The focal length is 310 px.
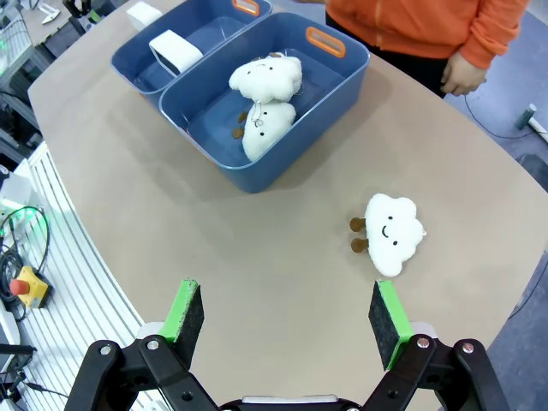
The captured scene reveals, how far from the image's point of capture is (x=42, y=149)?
0.774 m

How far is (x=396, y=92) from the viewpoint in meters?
0.481

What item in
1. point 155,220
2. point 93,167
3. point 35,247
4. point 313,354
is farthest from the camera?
point 35,247

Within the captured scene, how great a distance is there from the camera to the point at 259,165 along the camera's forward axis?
37.9cm

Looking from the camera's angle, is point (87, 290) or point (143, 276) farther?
point (87, 290)

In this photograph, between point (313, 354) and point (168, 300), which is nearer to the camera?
point (313, 354)

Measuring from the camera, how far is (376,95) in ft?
1.585

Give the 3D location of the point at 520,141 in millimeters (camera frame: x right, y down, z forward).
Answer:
(1384, -393, 1339)

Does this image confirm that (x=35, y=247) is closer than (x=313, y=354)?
No

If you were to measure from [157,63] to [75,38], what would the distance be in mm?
2613

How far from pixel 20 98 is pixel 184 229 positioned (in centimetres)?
217.0

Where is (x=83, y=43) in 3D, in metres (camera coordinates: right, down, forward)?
(-0.554, -0.488, 0.690)

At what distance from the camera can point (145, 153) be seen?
507 mm

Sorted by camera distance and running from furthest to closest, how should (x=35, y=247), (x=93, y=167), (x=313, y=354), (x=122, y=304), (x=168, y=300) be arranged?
(x=35, y=247)
(x=122, y=304)
(x=93, y=167)
(x=168, y=300)
(x=313, y=354)

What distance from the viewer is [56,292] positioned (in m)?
0.609

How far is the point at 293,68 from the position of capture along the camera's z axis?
450 millimetres

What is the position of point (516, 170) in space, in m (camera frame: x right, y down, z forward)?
(0.404, -0.068, 0.406)

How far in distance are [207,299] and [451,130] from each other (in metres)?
0.461

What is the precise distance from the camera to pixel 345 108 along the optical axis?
1.486ft

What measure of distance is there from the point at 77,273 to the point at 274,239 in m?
0.506

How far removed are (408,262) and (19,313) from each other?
914mm

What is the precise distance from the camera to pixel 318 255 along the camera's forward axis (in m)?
0.411

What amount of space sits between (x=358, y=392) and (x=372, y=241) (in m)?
0.197
